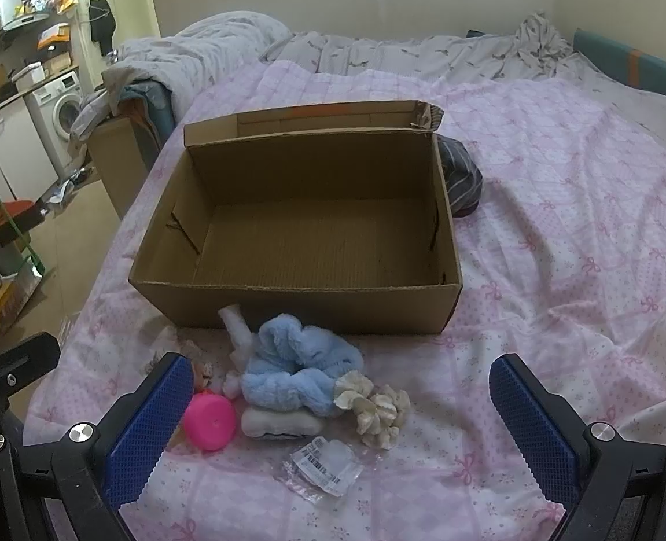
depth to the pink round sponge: 9.8 inches
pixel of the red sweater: not in this picture
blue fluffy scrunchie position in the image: (298, 370)
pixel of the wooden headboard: not visible
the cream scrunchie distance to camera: 9.2 inches
